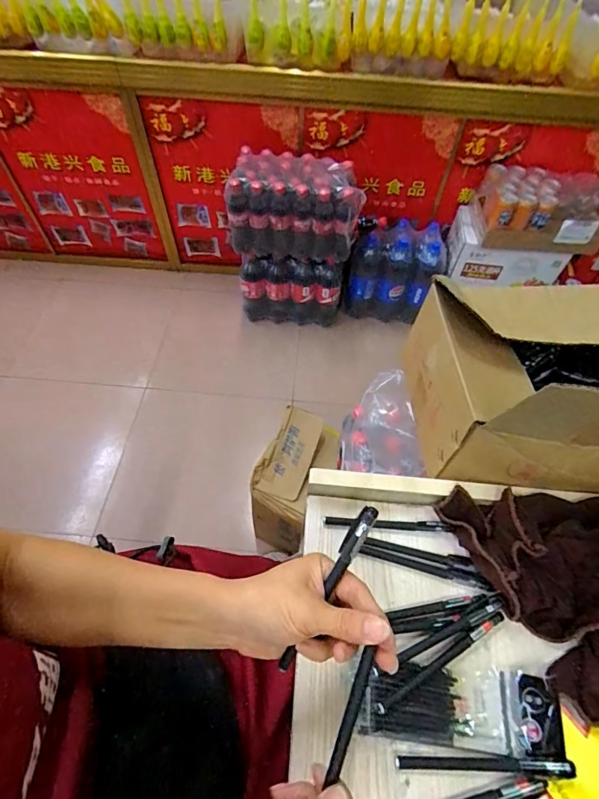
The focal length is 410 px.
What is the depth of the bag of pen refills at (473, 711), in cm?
35.3
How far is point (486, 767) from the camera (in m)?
0.326
